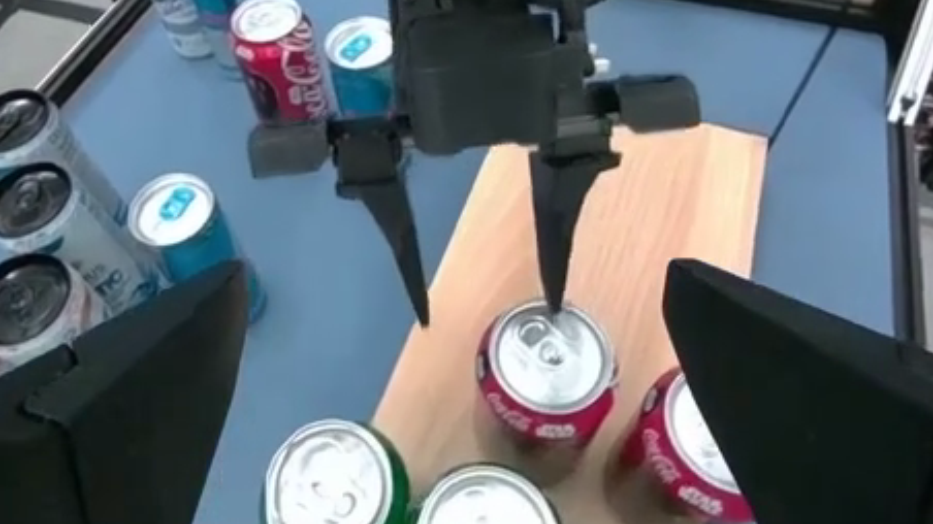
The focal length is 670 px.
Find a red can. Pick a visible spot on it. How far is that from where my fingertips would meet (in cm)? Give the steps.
Where the fingertips would meet: at (455, 286), depth ~ 11.0 cm
Red can: at (545, 378), depth ~ 28.6 cm
Ahead = object depth - fingertip depth = 28.6 - 11.0 = 17.6 cm
Right of the fingertips ~ 5.5 cm
Down from the fingertips ~ 7.0 cm
Total distance = sqrt(ahead**2 + right**2 + down**2) = sqrt(17.6**2 + 5.5**2 + 7.0**2) = 19.7 cm
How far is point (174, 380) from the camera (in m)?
0.080
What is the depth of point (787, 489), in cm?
7.8
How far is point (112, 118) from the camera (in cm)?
64.1
